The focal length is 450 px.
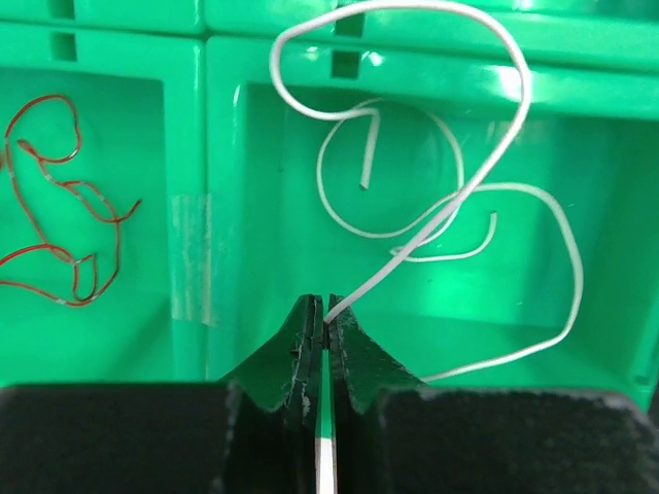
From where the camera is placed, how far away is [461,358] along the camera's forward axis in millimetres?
189

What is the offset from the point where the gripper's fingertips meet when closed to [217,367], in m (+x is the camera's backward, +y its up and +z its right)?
(0.006, -0.019, -0.035)

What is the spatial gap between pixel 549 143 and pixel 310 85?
12.1 cm

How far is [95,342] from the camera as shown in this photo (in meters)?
0.177

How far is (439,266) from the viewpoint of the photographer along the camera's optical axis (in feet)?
0.676

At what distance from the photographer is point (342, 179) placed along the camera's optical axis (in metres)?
0.195

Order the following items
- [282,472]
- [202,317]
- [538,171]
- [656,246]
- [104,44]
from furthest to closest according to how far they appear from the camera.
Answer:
[538,171], [656,246], [202,317], [104,44], [282,472]

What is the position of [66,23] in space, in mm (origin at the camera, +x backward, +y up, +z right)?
(-108, 54, -64)

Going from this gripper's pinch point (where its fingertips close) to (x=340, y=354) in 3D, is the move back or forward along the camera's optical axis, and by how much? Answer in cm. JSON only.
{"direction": "back", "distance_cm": 5.7}

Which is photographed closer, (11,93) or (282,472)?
(282,472)

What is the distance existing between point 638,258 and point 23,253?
10.59 inches

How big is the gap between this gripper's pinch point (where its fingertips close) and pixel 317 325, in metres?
0.037

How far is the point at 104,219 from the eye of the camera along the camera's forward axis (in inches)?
8.06

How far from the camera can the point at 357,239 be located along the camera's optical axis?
0.204 m

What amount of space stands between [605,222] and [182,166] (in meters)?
0.172

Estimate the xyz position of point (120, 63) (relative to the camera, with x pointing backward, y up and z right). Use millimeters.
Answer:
(-110, 46, -52)

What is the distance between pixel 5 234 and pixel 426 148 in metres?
0.199

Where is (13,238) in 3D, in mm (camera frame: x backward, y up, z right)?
(-212, 4, -150)

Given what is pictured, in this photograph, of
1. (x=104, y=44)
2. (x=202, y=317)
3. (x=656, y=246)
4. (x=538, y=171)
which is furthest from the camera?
(x=538, y=171)

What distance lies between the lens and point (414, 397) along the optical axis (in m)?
0.033

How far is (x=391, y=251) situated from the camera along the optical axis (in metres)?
0.202

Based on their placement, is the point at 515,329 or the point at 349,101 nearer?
the point at 349,101

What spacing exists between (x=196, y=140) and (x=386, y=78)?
5.1cm

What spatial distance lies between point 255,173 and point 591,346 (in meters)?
0.159

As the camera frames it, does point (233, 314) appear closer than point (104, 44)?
No

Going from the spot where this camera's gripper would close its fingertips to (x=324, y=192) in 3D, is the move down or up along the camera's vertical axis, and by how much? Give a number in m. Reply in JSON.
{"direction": "up", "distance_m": 0.043}

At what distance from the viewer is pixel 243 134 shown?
0.402 ft
